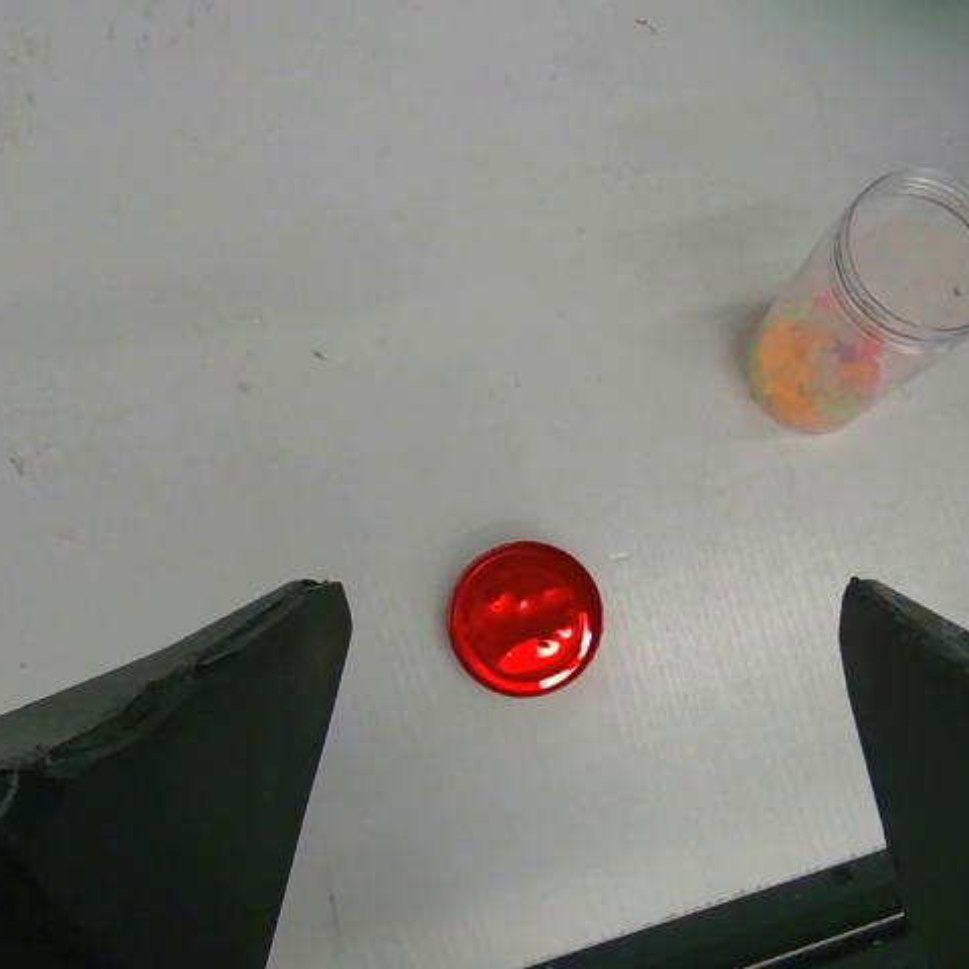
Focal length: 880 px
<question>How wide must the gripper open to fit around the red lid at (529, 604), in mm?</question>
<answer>About 64 mm.</answer>
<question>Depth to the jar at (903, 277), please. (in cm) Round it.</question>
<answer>That's 30 cm.</answer>
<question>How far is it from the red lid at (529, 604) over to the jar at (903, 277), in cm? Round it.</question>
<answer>approx 19 cm</answer>
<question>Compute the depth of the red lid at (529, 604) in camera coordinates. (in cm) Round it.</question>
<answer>The red lid at (529, 604) sits about 37 cm away.</answer>
